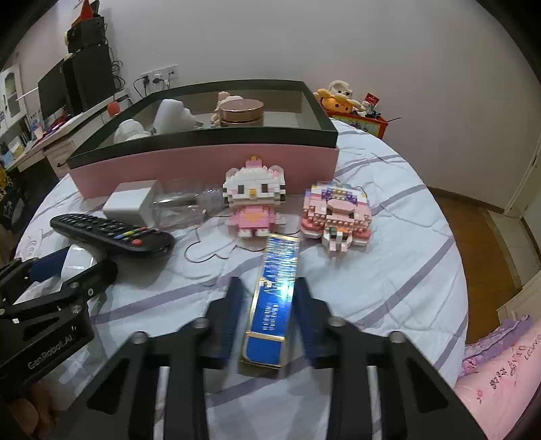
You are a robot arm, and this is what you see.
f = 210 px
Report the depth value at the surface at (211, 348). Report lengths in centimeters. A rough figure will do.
About 7 cm.
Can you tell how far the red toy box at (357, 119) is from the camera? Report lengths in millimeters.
Somewhere near 785 mm.
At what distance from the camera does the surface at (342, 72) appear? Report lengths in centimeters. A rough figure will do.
Somewhere near 80 cm.
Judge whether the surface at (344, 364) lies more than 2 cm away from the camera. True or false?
True.
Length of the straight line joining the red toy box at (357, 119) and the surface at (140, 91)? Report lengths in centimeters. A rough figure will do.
Roughly 121 cm in a straight line.
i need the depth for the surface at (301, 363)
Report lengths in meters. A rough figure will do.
I'd estimate 0.09 m.
